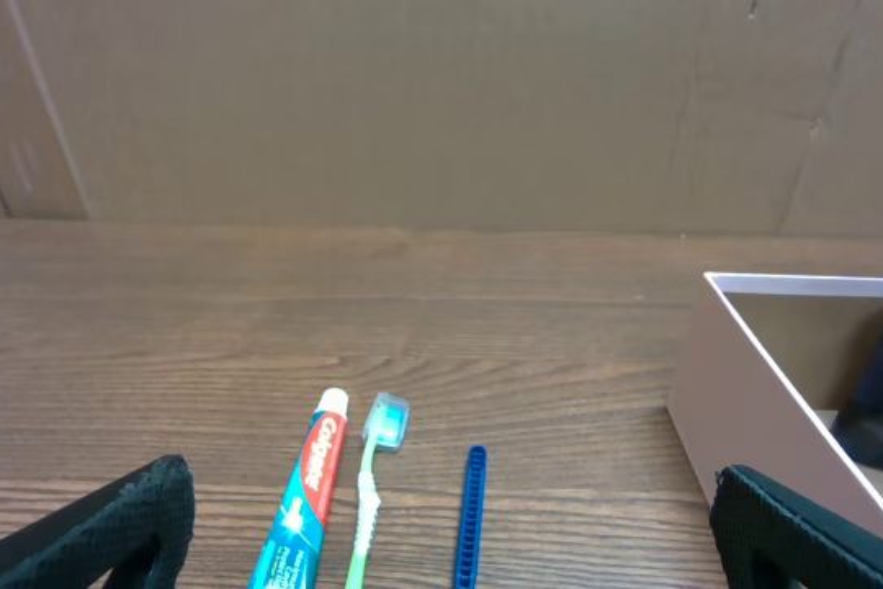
Q1. Which side should I shove the toothpaste tube @ <286, 565> from, left or right, so it slides out of the frame across the more distant side edge?
A1. Left

Q2. If pixel rows were numbered from the bottom of the photo upward, which of the toothpaste tube @ <286, 565> or the toothbrush @ <388, 414> would sit on a lower-numbered row?
A2. The toothpaste tube

